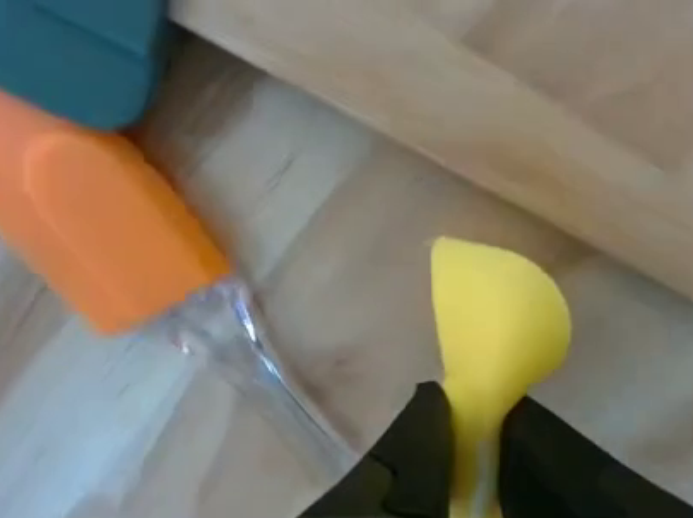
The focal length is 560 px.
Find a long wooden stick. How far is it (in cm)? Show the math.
Pixel: (346, 48)
Opposite edges: (557, 227), (605, 139)
Size in the image = sqrt((605 - 557)^2 + (227 - 139)^2) = 100 px
Physical size: about 1.7 cm
Depth = focal length * physical size / size in the image = 560 * 1.7 / 100 = 9.5 cm
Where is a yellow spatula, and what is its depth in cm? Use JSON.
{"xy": [498, 305], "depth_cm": 9.5}
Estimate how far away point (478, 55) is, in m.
0.089
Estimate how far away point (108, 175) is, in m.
0.094
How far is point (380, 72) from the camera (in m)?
0.090
